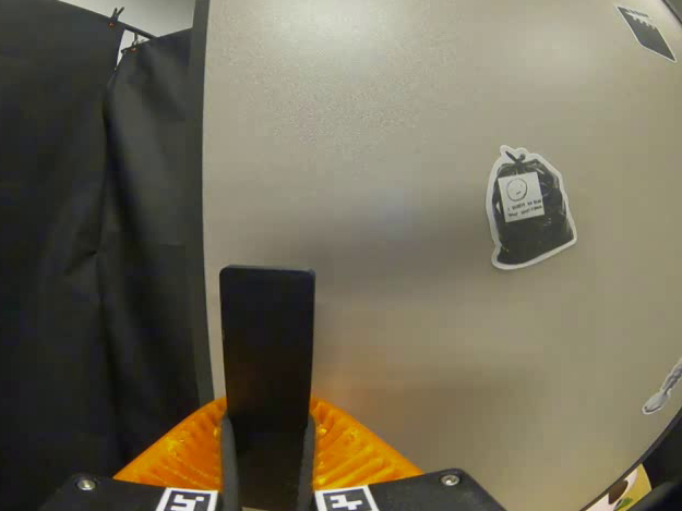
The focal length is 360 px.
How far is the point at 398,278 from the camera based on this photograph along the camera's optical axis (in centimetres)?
13.9

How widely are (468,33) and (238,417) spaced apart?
201 millimetres

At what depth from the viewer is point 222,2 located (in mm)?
124

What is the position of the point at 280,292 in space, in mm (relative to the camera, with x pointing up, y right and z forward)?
(-13, -18, 106)

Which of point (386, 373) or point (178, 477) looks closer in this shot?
point (178, 477)

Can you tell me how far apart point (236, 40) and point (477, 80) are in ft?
0.358

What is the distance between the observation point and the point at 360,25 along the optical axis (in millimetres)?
121

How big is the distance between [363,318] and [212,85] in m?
0.134

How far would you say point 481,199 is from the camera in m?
0.133

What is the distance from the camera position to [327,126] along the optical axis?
13.1 cm

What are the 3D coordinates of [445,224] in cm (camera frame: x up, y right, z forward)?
(1.3, 4.2, 13.5)

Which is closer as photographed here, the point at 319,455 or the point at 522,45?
the point at 319,455

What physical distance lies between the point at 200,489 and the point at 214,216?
0.391ft

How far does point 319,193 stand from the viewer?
0.446 feet

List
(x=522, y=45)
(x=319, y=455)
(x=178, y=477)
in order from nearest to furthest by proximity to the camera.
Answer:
1. (x=178, y=477)
2. (x=319, y=455)
3. (x=522, y=45)

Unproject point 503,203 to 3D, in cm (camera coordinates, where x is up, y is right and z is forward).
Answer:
(2.3, 6.8, 13.3)

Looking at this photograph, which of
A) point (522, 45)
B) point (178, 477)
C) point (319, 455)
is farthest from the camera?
point (522, 45)

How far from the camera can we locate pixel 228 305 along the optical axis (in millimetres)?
105

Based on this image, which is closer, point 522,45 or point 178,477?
point 178,477

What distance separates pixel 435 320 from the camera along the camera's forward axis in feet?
0.462

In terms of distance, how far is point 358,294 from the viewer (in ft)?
0.465

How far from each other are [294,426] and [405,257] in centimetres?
8.5

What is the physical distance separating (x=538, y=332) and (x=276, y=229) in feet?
0.425
